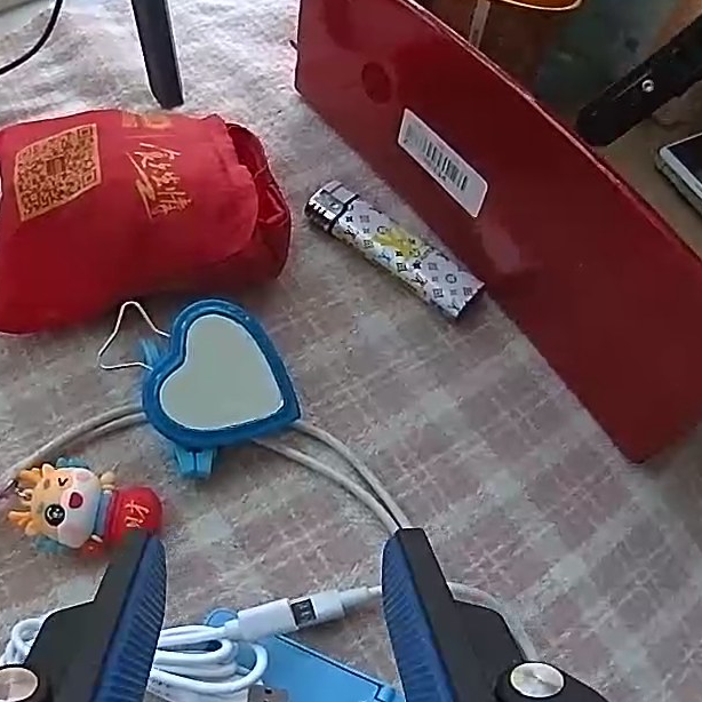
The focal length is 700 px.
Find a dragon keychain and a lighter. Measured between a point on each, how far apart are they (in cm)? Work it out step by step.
Dragon keychain: pixel (76, 504), depth ~ 21.1 cm
Lighter: pixel (396, 253), depth ~ 28.0 cm
Difference in the image plane ~ 14.2 cm
Depth difference = 28.0 - 21.1 = 6.9 cm
Total distance = sqrt(difference in the image plane**2 + depth difference**2) = sqrt(14.2**2 + 6.9**2) = 15.8 cm
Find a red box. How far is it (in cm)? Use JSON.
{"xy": [527, 230], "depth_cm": 24.4}
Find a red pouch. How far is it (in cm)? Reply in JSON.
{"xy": [116, 207], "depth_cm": 24.4}
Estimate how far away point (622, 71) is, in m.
0.357
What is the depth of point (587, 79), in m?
0.357
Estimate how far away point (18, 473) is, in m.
0.222
